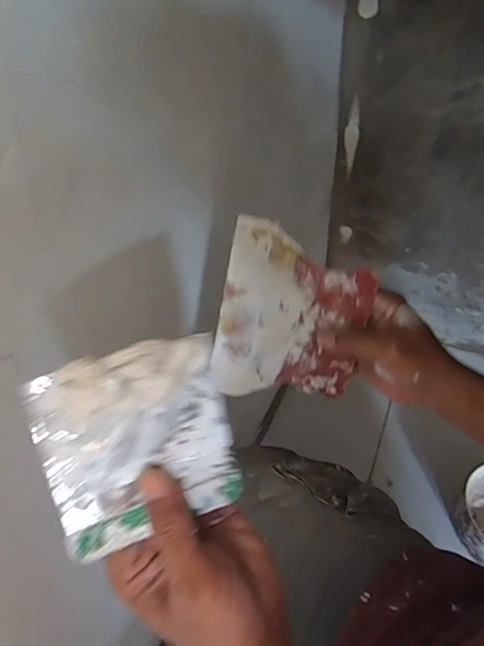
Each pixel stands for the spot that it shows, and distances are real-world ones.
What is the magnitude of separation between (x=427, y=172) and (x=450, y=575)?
733 mm

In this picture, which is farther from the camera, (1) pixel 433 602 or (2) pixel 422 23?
(2) pixel 422 23

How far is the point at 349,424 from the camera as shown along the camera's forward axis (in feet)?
3.169

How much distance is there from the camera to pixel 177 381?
25.1 cm

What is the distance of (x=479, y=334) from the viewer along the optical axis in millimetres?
1117

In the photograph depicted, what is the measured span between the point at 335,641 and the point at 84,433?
41.3 centimetres

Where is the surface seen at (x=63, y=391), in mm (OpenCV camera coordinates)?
(-92, 35, 228)

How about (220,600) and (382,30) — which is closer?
(220,600)

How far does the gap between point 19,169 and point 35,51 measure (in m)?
0.065

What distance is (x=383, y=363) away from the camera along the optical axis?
385 mm

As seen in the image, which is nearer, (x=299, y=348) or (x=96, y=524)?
(x=96, y=524)

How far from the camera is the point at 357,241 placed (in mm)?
1078

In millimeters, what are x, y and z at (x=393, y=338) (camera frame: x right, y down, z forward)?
(128, 13, 374)

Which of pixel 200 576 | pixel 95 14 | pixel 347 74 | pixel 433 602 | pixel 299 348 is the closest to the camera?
pixel 200 576

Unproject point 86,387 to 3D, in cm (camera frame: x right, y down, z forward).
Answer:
(-8.0, 3.3, 22.6)

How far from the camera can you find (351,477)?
0.662 meters

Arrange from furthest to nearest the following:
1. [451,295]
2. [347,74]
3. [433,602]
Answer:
[451,295], [347,74], [433,602]

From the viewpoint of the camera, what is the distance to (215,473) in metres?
0.273

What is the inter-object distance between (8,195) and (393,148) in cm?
83.4

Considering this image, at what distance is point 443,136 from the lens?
2.781ft

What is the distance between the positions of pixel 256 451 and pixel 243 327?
38.1 cm

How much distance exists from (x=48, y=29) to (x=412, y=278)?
0.990 metres

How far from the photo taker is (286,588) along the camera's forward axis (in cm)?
54.3
